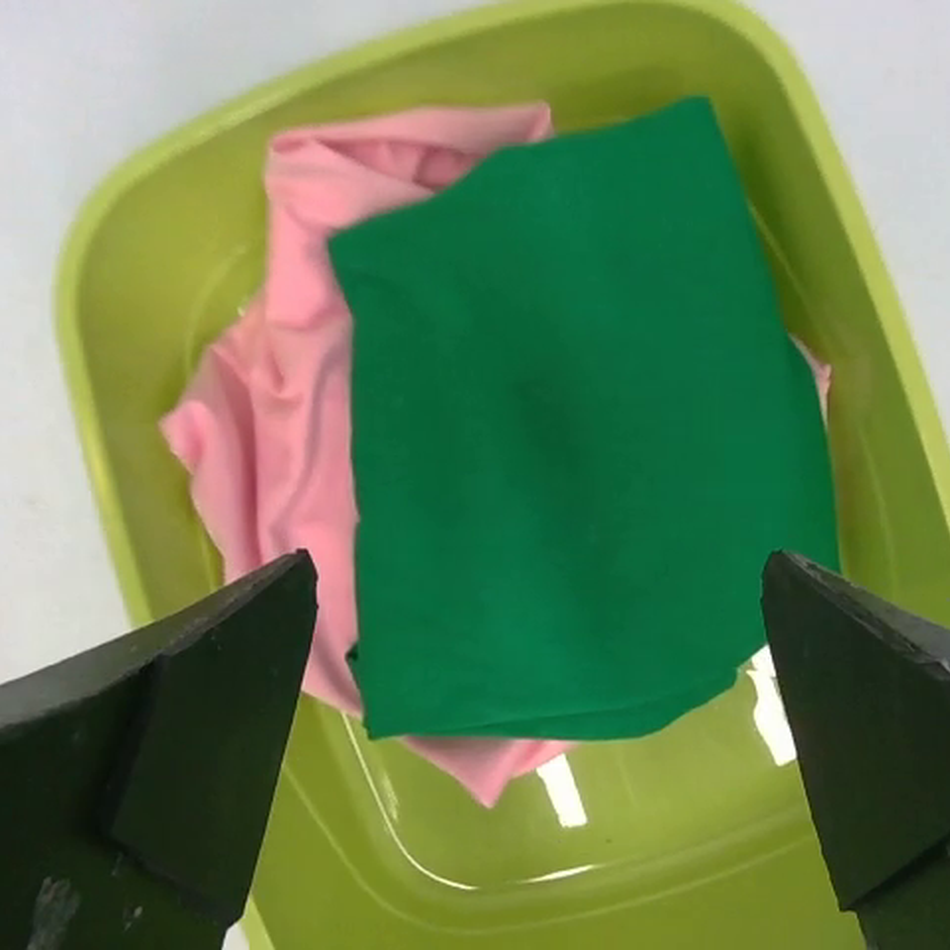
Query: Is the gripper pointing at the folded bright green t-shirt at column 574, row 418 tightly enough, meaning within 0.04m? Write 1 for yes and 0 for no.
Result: 0
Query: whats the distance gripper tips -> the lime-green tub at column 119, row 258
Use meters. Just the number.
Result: 0.222
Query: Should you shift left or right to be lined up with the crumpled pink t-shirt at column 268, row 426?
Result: left
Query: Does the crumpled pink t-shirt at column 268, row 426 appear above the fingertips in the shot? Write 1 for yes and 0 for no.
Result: 1
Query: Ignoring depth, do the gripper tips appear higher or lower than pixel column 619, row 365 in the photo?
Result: lower
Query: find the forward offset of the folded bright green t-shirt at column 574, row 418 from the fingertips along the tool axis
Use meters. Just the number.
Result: 0.108
